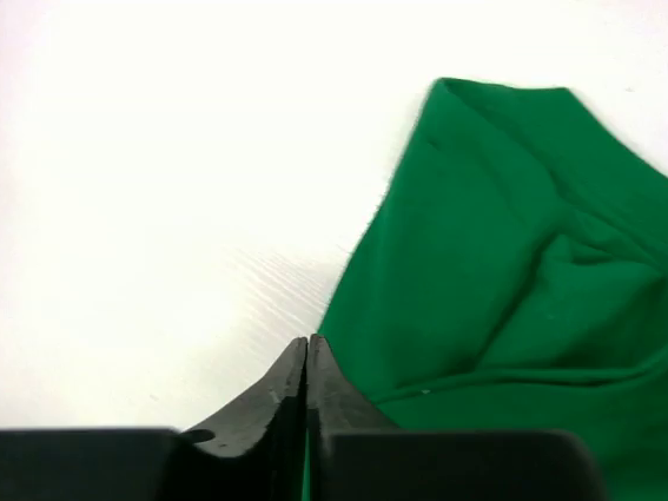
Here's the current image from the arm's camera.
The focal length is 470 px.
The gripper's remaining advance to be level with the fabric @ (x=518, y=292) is 31 mm.
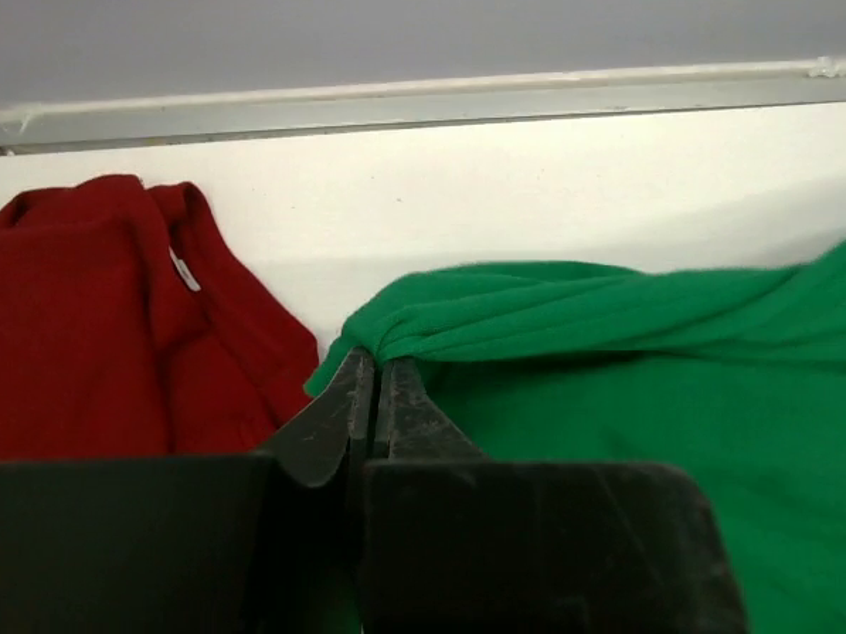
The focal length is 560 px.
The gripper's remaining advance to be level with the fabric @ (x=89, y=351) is 64 mm.
